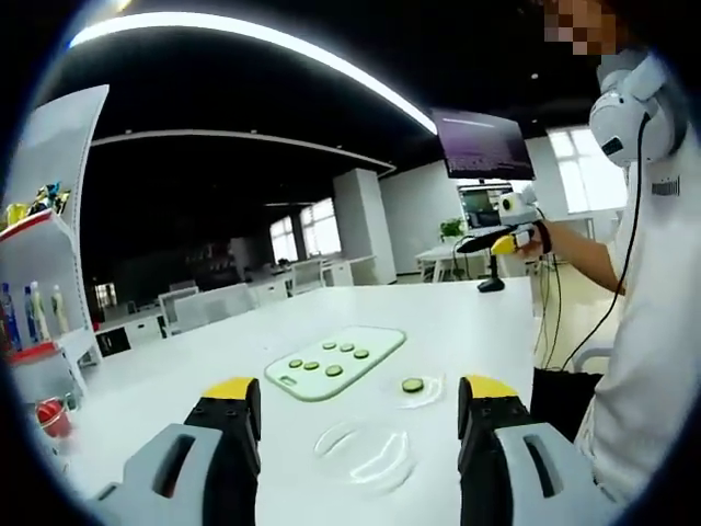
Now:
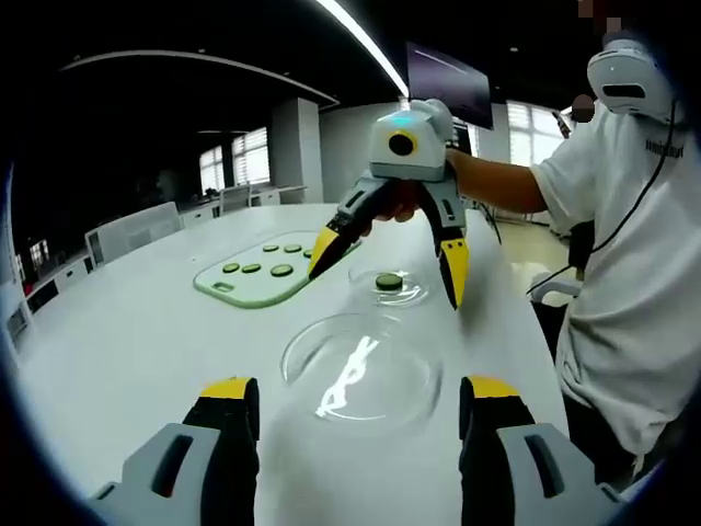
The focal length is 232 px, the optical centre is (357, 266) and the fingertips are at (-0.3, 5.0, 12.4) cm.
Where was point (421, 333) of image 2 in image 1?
[425, 434]
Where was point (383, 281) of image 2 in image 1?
[407, 386]
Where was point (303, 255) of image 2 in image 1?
[354, 356]
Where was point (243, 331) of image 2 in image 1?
[297, 420]
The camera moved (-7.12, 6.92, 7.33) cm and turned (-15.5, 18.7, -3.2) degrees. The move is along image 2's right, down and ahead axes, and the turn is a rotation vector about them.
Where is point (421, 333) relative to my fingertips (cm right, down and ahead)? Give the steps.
Same point in image 1: (425, 434)
Lens distortion: too large to triangulate
Depth: about 18.9 cm
Right of the camera: about 5.5 cm
Down from the camera: about 5.7 cm
From the fingertips = (right, down, depth) - fingertips = (5.5, 5.7, 18.9) - (-0.3, 5.0, 12.4) = (5.8, 0.7, 6.5) cm
Between the fingers? no
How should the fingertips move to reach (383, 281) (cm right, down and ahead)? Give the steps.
Same point in image 1: (407, 386)
Lens distortion: too large to triangulate
Depth: about 26.9 cm
Right of the camera: about 3.1 cm
Down from the camera: about 1.6 cm
From the fingertips = (right, down, depth) - fingertips = (3.1, 1.6, 26.9) - (-0.3, 5.0, 12.4) = (3.4, -3.4, 14.5) cm
Between the fingers? no
